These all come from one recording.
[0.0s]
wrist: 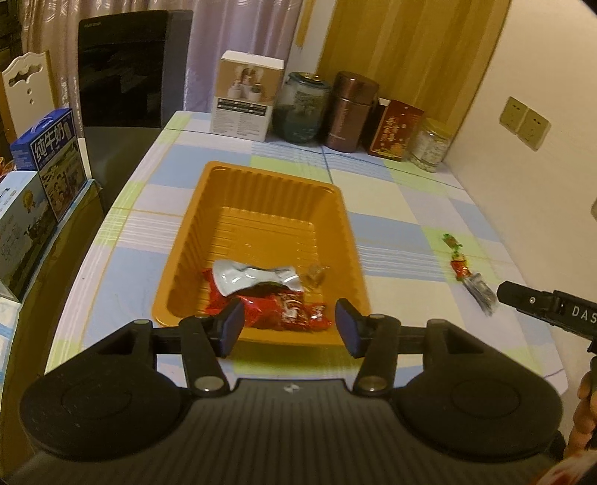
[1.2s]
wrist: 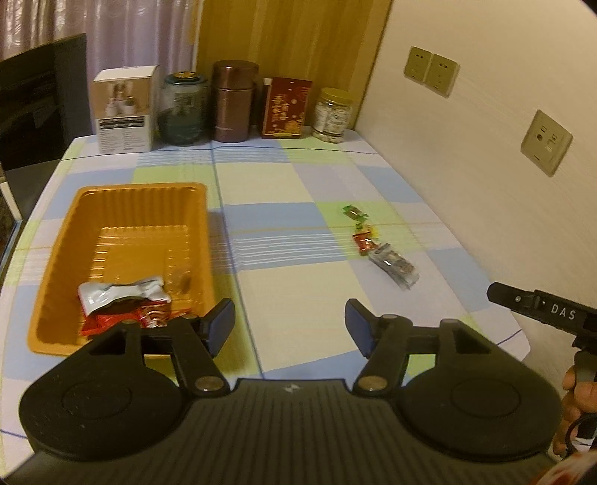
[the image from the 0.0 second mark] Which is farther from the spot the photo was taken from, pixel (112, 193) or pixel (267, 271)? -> Pixel (112, 193).
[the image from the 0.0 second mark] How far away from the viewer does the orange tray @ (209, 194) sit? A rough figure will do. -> Around 15 inches.
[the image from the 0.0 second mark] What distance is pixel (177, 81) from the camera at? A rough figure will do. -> Around 31 inches.
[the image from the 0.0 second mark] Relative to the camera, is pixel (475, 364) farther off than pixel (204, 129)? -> No.
